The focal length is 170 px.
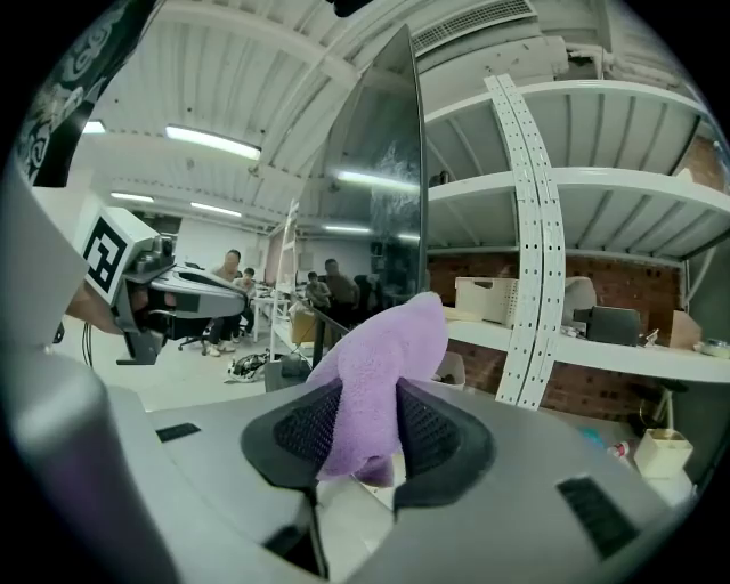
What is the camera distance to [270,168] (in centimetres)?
251.5

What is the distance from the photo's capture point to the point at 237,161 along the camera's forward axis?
2.126 m

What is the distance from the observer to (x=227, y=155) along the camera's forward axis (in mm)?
1984

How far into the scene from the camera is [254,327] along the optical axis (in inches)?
118.03

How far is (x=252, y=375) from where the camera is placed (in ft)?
5.850

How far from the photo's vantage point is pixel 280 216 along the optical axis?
4.676 metres
